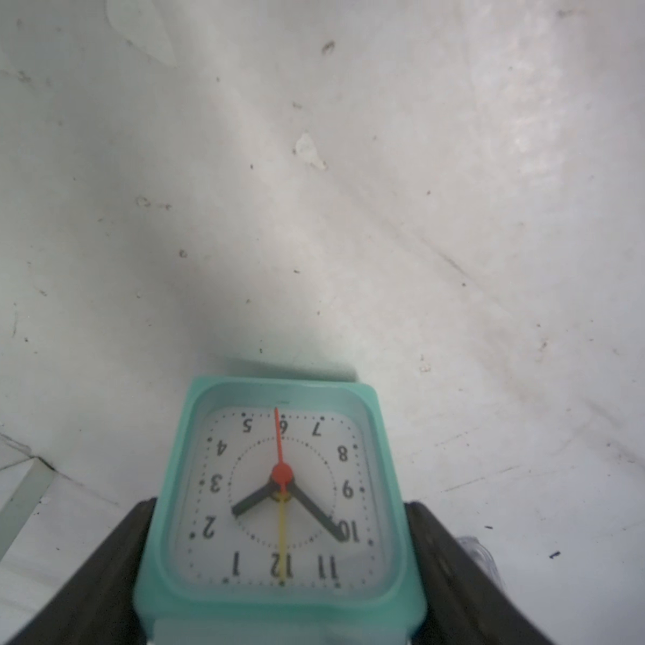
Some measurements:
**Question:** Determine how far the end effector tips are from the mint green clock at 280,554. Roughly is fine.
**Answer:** The fingertips are 2 centimetres from the mint green clock at 280,554.

